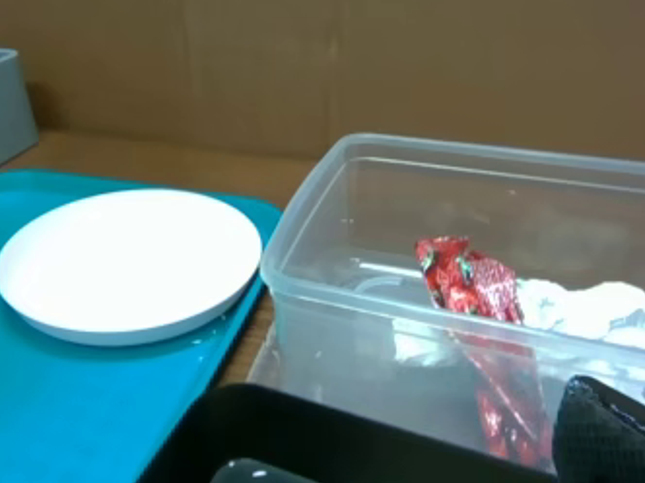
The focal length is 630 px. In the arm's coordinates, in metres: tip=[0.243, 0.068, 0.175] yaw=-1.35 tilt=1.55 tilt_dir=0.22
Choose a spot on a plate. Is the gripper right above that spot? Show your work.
Plate: pixel (121, 270)
Where the gripper would land: below the picture
Offset right in the picture ≈ -0.100 m
Offset up in the picture ≈ 0.312 m
Picture right, in the arm's axes = (cos(yaw), sin(yaw)) = (cos(-1.35), sin(-1.35)) = (0.219, -0.976)
Picture up, in the arm's axes = (-sin(yaw), cos(yaw)) = (0.976, 0.219)
Move = offset right · picture right + offset up · picture up = -0.100 · (0.219, -0.976) + 0.312 · (0.976, 0.219) = (0.283, 0.166) m
Target = tip + move = (0.243, 0.068) + (0.283, 0.166) = (0.526, 0.234) m
Distance to move = √(0.283² + 0.166²) = 0.328 m
Lined up (within 0.02 m)? 0.328 ≥ 0.02, so no
